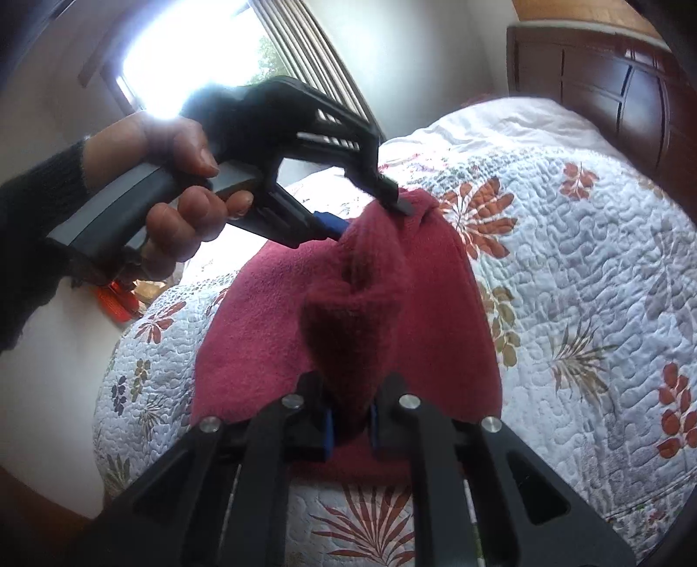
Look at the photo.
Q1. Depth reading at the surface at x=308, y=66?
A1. About 44.7 in.

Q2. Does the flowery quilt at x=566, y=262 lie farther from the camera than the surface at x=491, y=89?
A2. no

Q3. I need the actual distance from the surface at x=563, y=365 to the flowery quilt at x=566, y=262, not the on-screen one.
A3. Somewhere around 5.0 in.

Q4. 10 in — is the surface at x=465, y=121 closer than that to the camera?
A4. no

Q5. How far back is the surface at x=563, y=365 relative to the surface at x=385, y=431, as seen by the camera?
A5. By about 4.5 in.

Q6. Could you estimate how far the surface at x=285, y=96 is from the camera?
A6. Approximately 4.1 in.

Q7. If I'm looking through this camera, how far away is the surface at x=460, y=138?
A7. About 30.7 in.

